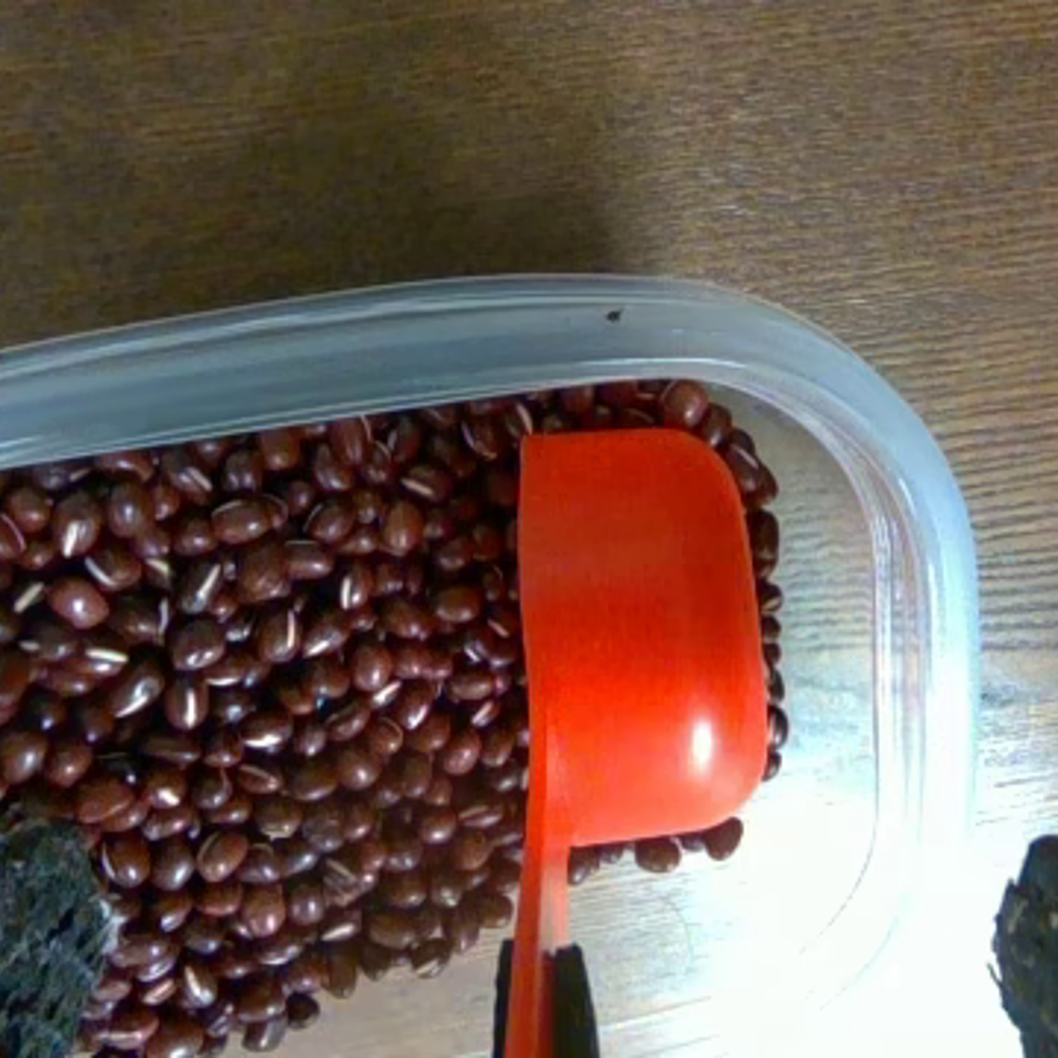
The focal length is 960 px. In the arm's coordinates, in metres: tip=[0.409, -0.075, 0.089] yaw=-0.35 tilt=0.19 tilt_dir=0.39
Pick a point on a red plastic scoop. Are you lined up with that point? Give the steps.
Red plastic scoop: pixel (639, 606)
Spot straight below the gripper: (514, 662)
Gap right in the picture ~ 0.015 m
Gap up in the picture ~ 0.014 m
Picture right, in the arm's axes = (cos(yaw), sin(yaw)) = (cos(-0.35), sin(-0.35)) = (0.939, -0.343)
Picture up, in the arm's axes = (-sin(yaw), cos(yaw)) = (0.343, 0.939)
Move = gap right * picture right + gap up * picture up = 0.015 * (0.939, -0.343) + 0.014 * (0.343, 0.939) = (0.019, 0.008) m
Goal = tip + move = (0.409, -0.075) + (0.019, 0.008) = (0.428, -0.067) m
Length of the move = sqrt(0.019**2 + 0.008**2) = 0.021 m
Lined up (within 0.02 m)? 0.021 >= 0.02, so no
